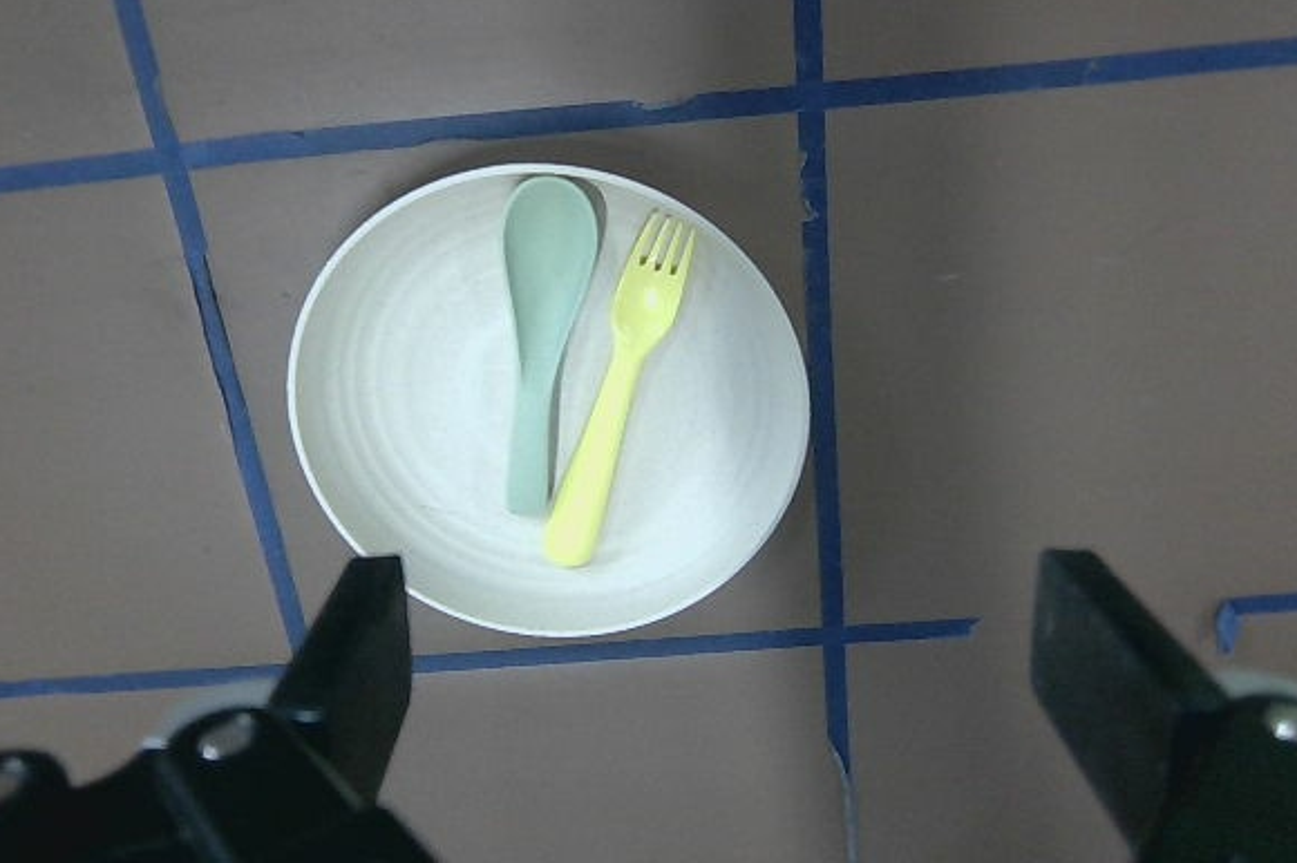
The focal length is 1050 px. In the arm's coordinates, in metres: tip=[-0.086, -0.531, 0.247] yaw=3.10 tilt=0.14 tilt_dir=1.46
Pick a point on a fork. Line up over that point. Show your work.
Fork: at (654, 276)
Spot straight below the gripper: (696, 219)
Gap right in the image ≈ -0.015 m
Gap up in the image ≈ -0.025 m
Image right, in the arm's axes = (cos(yaw), sin(yaw)) = (cos(3.10), sin(3.10)) = (-0.999, 0.042)
Image up, in the arm's axes = (-sin(yaw), cos(yaw)) = (-0.042, -0.999)
Move = gap right × image right + gap up × image up = -0.015 × (-0.999, 0.042) + (-0.025) × (-0.042, -0.999) = (0.016, 0.024) m
New position = tip + move = (-0.086, -0.531) + (0.016, 0.024) = (-0.070, -0.507) m
Distance to move = √(0.016² + 0.024²) = 0.029 m
Lined up to begin with (within 0.02 m)? 0.029 ≥ 0.02, so no
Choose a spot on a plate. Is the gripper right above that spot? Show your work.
Plate: at (405, 343)
Spot straight below the gripper: (696, 219)
Gap right in the image ≈ -0.113 m
Gap up in the image ≈ -0.054 m
Image right, in the arm's axes = (cos(yaw), sin(yaw)) = (cos(3.10), sin(3.10)) = (-0.999, 0.042)
Image up, in the arm's axes = (-sin(yaw), cos(yaw)) = (-0.042, -0.999)
Move = gap right × image right + gap up × image up = -0.113 × (-0.999, 0.042) + (-0.054) × (-0.042, -0.999) = (0.115, 0.049) m
New position = tip + move = (-0.086, -0.531) + (0.115, 0.049) = (0.029, -0.482) m
Distance to move = √(0.115² + 0.049²) = 0.125 m
Lined up (within 0.02 m)? 0.125 ≥ 0.02, so no
